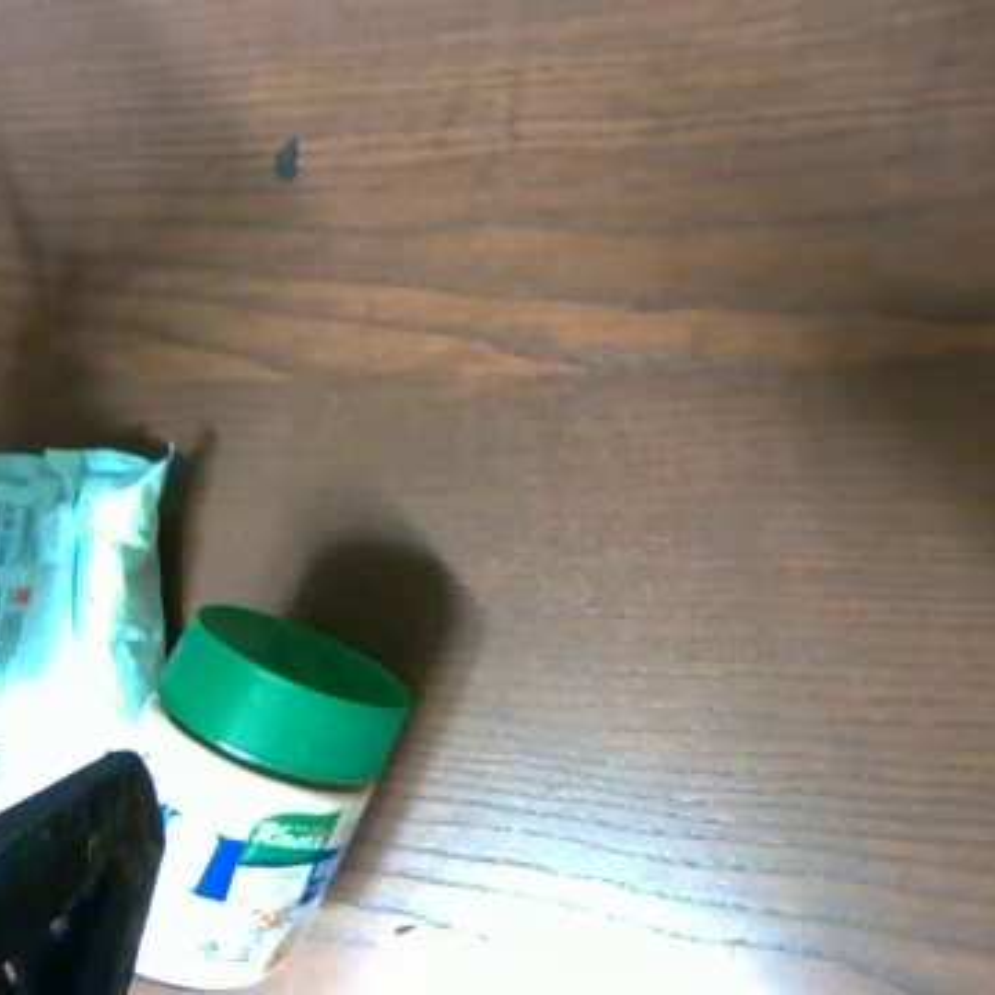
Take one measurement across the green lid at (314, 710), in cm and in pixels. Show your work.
Actual span ≈ 6.3 cm
Opposite edges: (176, 651), (394, 745)
Apparent span = sqrt((394 - 176)^2 + (745 - 651)^2) = 237 px
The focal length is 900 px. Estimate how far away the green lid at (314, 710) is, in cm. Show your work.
Depth = focal length * actual span / apparent span = 900 * 6.3 / 237 = 23.9 cm
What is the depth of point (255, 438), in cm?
31.0
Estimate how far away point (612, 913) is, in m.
0.260
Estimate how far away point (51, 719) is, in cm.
27.8
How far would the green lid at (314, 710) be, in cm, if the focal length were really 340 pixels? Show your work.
Depth = focal length * actual span / apparent span = 340 * 6.3 / 237 = 9.0 cm
